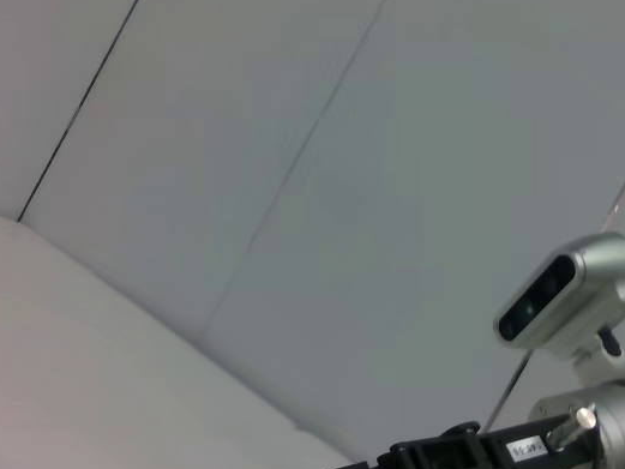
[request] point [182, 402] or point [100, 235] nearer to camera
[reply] Point [182, 402].
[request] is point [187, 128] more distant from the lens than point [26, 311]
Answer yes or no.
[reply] Yes.
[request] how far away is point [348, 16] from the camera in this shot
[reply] 101.0 cm.
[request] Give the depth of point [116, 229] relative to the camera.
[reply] 109.8 cm.
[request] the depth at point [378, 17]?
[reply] 99.0 cm.
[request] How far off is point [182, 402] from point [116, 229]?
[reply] 43.9 cm.
